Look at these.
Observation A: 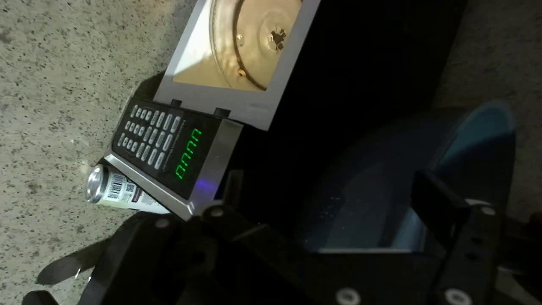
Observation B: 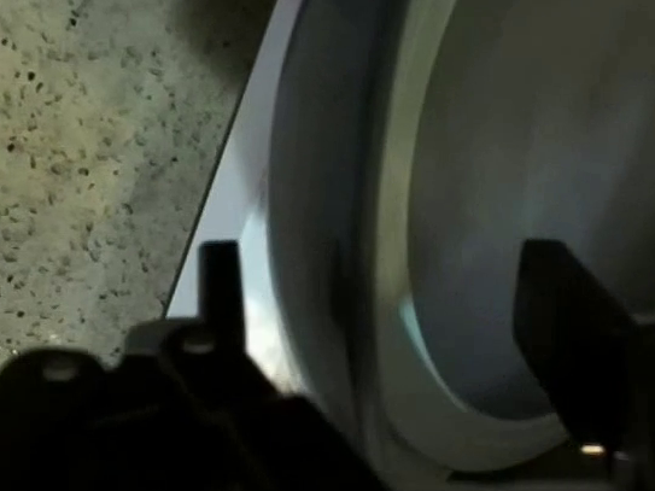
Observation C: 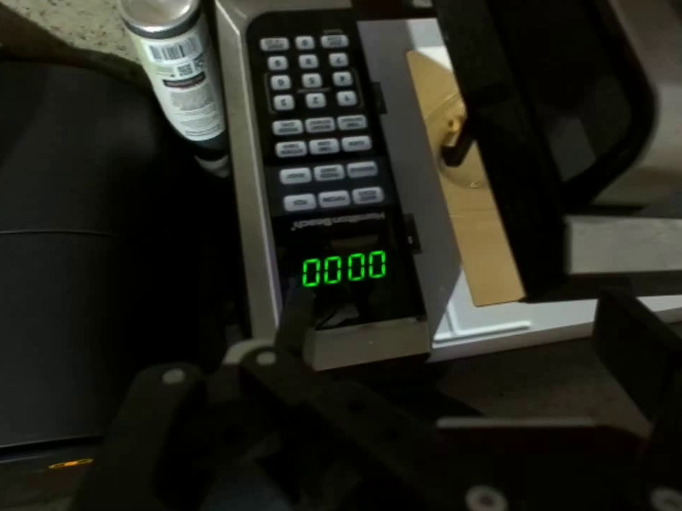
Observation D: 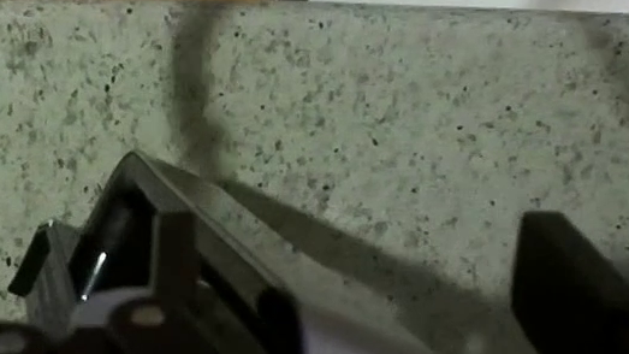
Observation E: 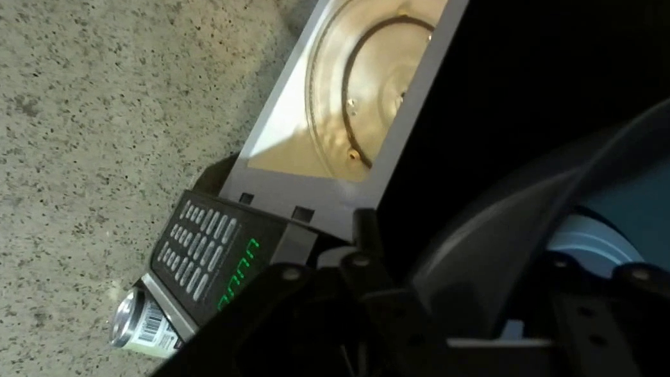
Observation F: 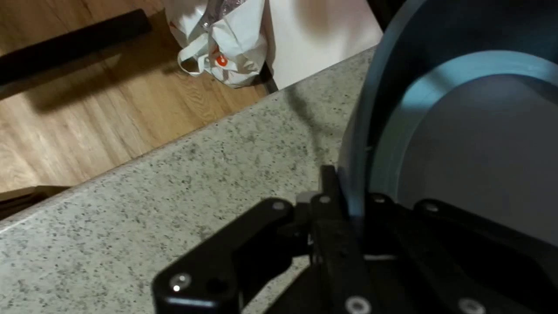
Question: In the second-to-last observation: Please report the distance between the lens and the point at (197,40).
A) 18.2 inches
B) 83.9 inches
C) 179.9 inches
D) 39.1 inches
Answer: A) 18.2 inches

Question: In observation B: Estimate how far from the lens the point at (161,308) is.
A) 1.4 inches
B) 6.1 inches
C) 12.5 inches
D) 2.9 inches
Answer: C) 12.5 inches

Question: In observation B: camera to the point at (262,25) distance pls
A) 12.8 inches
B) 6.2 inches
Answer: A) 12.8 inches

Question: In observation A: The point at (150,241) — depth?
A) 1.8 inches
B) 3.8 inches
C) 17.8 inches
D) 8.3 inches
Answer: B) 3.8 inches

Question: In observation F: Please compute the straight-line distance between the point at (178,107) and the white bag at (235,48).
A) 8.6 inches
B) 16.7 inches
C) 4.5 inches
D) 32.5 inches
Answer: B) 16.7 inches

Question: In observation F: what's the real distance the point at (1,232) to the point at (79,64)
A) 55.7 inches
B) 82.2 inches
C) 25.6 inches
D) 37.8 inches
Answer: D) 37.8 inches

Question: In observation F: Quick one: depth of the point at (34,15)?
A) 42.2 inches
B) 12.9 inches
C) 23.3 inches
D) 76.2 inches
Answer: A) 42.2 inches

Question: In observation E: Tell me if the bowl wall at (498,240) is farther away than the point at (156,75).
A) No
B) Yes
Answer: A) No

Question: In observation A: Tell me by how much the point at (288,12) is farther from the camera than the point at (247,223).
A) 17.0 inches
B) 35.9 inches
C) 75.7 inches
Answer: A) 17.0 inches

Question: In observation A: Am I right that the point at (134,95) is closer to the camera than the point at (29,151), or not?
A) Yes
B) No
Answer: B) No

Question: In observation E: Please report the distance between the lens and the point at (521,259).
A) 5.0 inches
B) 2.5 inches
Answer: A) 5.0 inches

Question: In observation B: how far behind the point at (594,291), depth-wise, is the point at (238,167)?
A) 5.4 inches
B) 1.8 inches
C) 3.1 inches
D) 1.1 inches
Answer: A) 5.4 inches

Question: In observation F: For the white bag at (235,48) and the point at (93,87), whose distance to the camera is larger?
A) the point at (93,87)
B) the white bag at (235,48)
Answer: A) the point at (93,87)

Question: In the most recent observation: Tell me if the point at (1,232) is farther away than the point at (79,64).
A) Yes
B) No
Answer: B) No

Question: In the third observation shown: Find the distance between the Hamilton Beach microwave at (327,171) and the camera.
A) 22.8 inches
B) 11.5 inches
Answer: B) 11.5 inches

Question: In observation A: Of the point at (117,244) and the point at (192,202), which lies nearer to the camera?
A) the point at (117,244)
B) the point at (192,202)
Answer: B) the point at (192,202)

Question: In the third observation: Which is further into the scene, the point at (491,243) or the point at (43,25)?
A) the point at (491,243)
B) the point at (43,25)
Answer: B) the point at (43,25)

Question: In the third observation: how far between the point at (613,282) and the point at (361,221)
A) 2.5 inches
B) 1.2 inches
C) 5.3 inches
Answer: C) 5.3 inches

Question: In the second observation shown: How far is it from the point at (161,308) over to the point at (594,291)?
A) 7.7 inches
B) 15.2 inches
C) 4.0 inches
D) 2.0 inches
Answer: A) 7.7 inches

